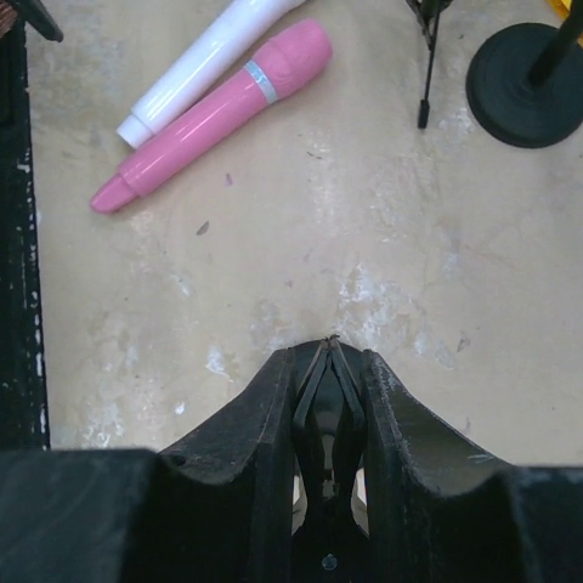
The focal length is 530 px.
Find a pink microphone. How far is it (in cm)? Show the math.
Location: (288, 63)
Opposite edges: (91, 202), (326, 34)
Apparent span = sqrt((326 - 91)^2 + (202 - 34)^2) = 289 px
True span: about 23.3 cm
Depth = focal length * true span / apparent span = 530 * 23.3 / 289 = 42.7 cm
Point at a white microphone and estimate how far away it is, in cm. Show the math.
Location: (227, 49)
Opposite edges: (191, 45), (219, 76)
Apparent span = sqrt((219 - 191)^2 + (76 - 45)^2) = 42 px
True span: about 3.2 cm
Depth = focal length * true span / apparent span = 530 * 3.2 / 42 = 40.4 cm
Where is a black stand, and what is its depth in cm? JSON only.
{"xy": [531, 72], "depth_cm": 43.4}
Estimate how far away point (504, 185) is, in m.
0.45
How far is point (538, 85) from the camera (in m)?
0.44
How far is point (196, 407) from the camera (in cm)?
43.1
